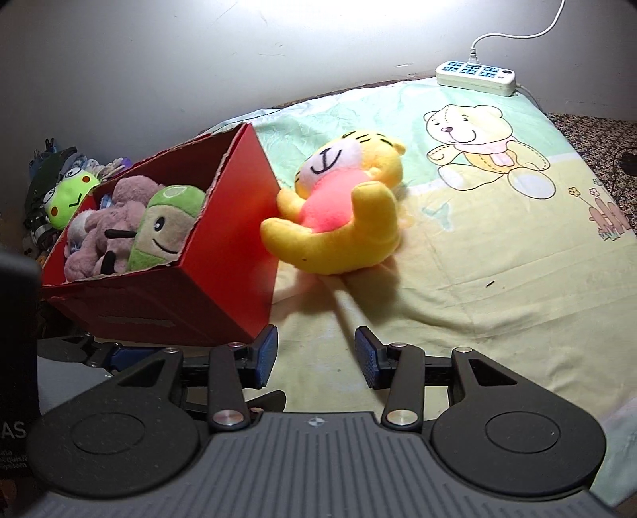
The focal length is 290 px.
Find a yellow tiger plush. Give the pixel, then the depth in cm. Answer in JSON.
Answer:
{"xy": [342, 211], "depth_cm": 24.4}

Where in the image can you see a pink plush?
(108, 223)

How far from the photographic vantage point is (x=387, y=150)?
0.263 m

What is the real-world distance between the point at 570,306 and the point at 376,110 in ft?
1.452

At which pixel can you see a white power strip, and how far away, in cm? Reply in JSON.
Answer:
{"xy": [476, 78], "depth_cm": 43.7}

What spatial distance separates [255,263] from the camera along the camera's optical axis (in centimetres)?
27.2

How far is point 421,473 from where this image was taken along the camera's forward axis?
4.0cm

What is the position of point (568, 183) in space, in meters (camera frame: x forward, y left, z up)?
(0.272, -0.323, 0.097)

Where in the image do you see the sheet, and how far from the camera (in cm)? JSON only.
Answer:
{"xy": [498, 247], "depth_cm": 25.7}

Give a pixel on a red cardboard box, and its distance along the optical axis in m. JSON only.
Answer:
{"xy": [167, 295], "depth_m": 0.200}

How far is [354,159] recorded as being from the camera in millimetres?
272

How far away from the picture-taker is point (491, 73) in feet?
1.425

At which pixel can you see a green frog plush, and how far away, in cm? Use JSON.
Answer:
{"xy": [68, 195], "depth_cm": 43.4}

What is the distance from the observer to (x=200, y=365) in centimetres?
8.8

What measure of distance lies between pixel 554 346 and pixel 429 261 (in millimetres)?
146

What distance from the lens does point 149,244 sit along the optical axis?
0.784ft

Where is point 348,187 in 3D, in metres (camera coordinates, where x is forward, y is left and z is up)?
(0.255, -0.027, 0.063)

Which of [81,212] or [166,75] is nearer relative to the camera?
[81,212]

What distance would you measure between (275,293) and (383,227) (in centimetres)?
13.5

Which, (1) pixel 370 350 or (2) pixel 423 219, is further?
(2) pixel 423 219

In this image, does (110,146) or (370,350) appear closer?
(370,350)

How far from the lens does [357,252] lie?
0.806 ft

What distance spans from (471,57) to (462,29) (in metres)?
0.090
